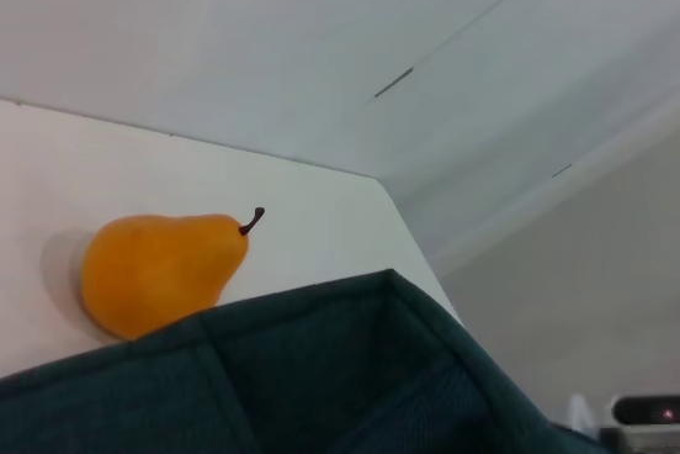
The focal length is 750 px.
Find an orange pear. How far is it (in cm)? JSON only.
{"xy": [158, 269], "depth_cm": 37.3}
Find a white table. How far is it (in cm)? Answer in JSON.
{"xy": [308, 216], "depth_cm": 66.6}
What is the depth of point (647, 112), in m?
1.24
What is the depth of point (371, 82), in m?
0.64
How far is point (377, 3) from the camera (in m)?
0.52
